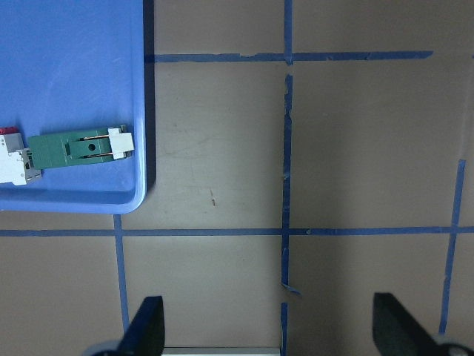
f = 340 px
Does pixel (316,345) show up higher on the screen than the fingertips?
No.
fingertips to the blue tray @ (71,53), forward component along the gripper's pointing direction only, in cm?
Approx. 30.4 cm.
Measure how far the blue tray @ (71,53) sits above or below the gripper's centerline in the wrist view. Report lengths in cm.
Around 18.6 cm up, I think.
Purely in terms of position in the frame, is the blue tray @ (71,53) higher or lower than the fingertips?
In the frame, the blue tray @ (71,53) appears higher than the fingertips.
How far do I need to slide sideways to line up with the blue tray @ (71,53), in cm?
My estimate is 23.1 cm left.
